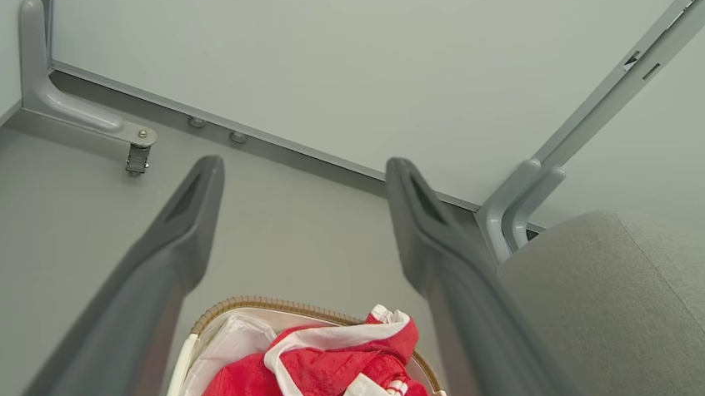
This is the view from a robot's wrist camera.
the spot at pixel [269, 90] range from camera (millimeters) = 772
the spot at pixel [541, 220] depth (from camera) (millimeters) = 1059
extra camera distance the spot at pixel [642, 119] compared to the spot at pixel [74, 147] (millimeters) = 191
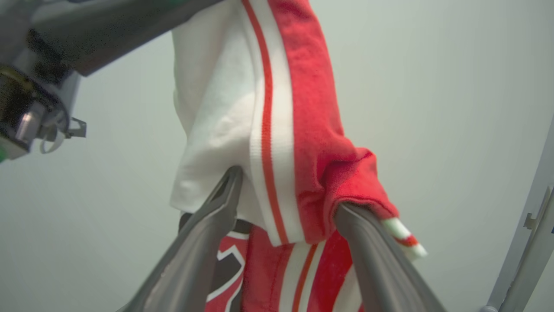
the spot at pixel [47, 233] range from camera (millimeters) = 443
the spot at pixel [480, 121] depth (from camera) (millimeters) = 479
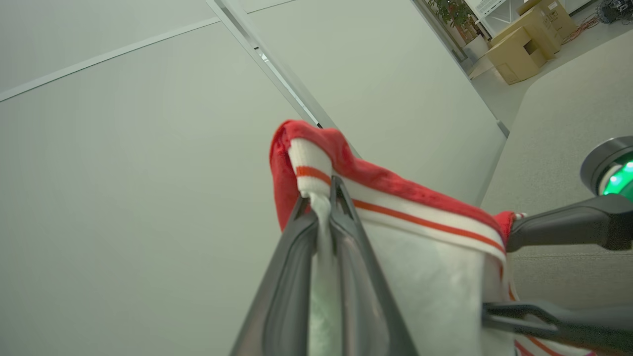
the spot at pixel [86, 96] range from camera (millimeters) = 501
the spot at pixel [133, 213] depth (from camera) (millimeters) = 512
